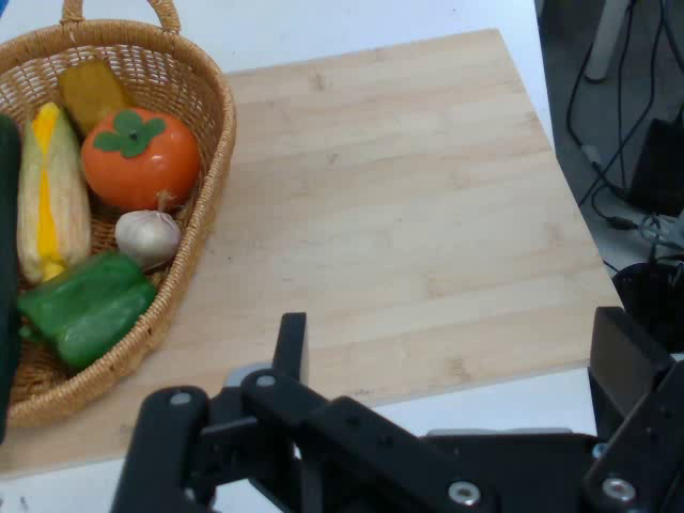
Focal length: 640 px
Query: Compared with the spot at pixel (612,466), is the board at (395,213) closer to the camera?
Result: no
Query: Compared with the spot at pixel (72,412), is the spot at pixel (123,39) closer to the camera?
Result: no
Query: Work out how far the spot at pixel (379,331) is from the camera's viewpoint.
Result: 19.1 in
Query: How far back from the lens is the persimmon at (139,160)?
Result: 19.6 in
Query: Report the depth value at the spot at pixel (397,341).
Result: 18.9 in
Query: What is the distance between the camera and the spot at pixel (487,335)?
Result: 18.9 in
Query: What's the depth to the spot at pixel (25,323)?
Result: 17.9 in
